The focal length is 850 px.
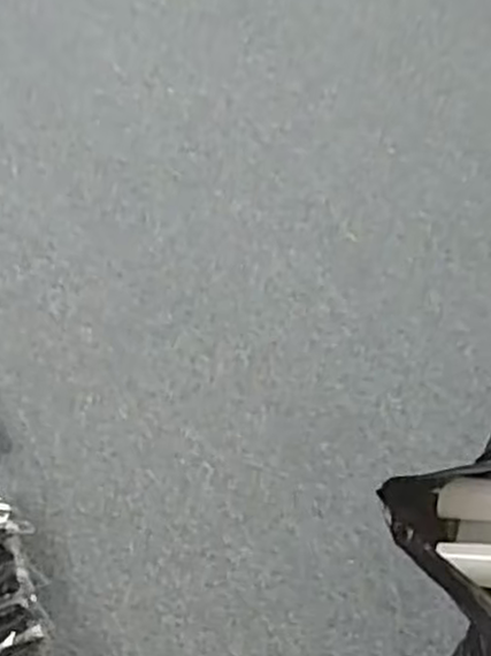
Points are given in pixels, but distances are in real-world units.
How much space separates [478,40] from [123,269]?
0.77m

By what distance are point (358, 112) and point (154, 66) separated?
0.36m

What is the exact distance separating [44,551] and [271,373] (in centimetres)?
35.9

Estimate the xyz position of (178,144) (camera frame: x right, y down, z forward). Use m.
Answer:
(-0.105, -0.289, 1.404)

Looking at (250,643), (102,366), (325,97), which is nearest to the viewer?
(250,643)

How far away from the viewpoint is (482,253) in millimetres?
1203

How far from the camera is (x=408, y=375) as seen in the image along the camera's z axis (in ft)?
3.58

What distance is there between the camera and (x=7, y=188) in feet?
4.47

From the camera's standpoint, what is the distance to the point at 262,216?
129.0 cm

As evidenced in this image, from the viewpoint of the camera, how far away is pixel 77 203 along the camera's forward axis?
132.7 cm

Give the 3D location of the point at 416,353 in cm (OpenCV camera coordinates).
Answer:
(22.3, 3.4, 110.8)

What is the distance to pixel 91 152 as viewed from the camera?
140.8 centimetres

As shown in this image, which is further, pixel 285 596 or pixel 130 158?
pixel 130 158

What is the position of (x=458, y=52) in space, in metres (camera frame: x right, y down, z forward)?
(0.369, -0.472, 1.523)

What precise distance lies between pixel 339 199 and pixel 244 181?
15.2cm

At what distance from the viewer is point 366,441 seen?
101.7cm

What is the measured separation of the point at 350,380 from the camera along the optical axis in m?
1.09

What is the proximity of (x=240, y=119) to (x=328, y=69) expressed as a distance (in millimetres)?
193

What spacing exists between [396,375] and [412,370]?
2.3 cm

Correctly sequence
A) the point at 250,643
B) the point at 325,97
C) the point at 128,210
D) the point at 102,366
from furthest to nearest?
the point at 325,97
the point at 128,210
the point at 102,366
the point at 250,643

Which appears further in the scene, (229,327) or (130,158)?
(130,158)

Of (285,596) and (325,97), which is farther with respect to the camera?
(325,97)

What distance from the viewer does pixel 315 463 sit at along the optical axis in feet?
3.30
